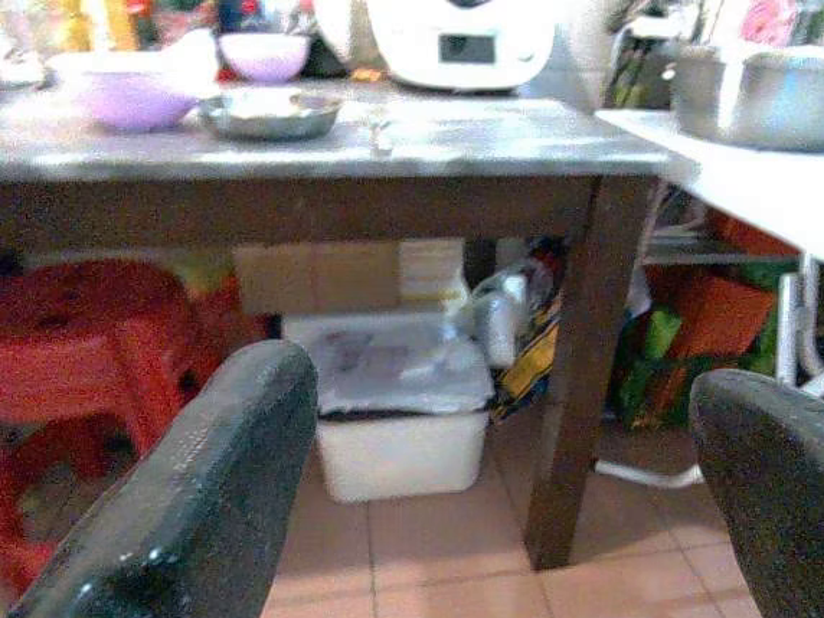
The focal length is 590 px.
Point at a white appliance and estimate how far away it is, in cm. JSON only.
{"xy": [437, 43], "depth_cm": 90.5}
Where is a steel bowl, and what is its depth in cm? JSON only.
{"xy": [759, 97], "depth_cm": 67.4}
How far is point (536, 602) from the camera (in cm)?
97.8
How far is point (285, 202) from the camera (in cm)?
58.1
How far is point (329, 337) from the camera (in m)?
1.159
